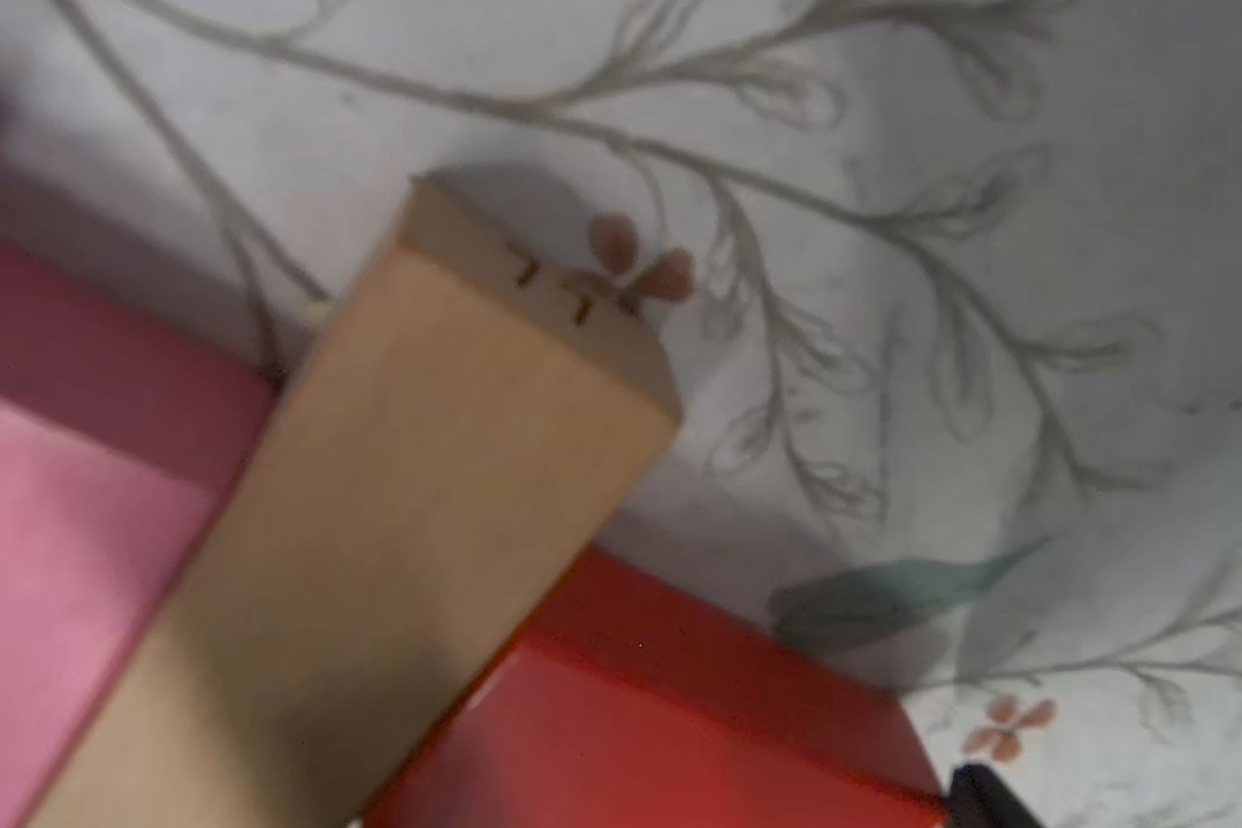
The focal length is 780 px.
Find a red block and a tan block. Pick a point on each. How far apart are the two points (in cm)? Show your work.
Red block: pixel (667, 785), depth ≈ 7.7 cm
Tan block: pixel (403, 534), depth ≈ 5.9 cm
Gap in the image plane ≈ 3.3 cm
Depth gap = 7.7 − 5.9 = 1.8 cm
Distance = √(gap in the image plane² + depth gap²) = √(3.3² + 1.8²) = 3.8 cm
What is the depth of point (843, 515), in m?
0.086
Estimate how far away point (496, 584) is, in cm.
6.3
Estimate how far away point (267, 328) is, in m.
0.064
